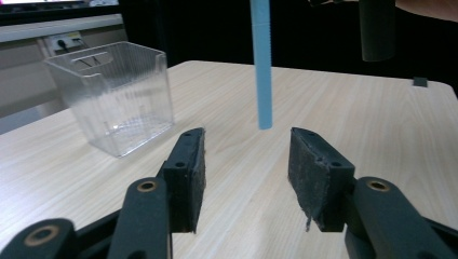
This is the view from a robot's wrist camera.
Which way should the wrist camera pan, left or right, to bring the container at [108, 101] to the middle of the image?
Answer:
left
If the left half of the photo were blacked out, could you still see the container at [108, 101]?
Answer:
no
